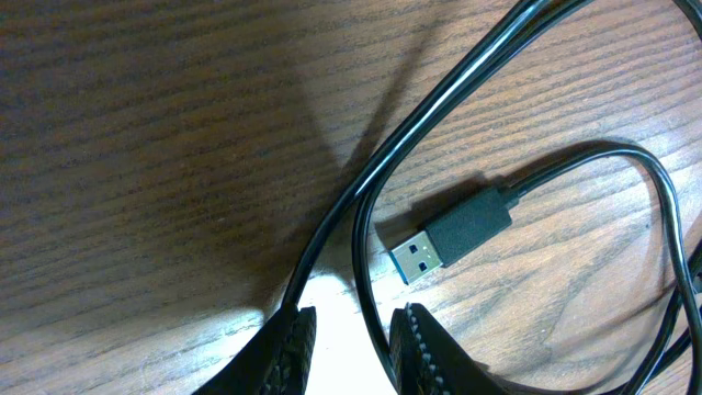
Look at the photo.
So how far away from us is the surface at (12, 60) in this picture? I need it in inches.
2.8
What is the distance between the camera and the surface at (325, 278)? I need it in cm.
10.8
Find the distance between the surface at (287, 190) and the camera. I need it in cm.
9.7
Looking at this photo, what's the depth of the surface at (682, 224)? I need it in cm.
15.6
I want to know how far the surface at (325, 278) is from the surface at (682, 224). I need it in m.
0.162
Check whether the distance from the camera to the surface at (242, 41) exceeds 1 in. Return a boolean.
true
